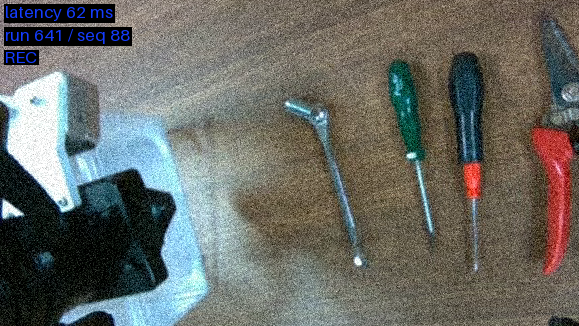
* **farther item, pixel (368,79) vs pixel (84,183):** Pixel (368,79)
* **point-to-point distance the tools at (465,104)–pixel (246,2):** 212 mm
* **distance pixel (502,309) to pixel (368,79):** 191 mm
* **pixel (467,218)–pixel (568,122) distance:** 90 mm
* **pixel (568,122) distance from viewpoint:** 265 mm
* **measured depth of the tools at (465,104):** 284 mm
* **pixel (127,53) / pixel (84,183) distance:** 220 mm
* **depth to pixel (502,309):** 282 mm
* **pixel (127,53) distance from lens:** 443 mm
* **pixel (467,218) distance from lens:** 297 mm
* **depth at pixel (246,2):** 388 mm
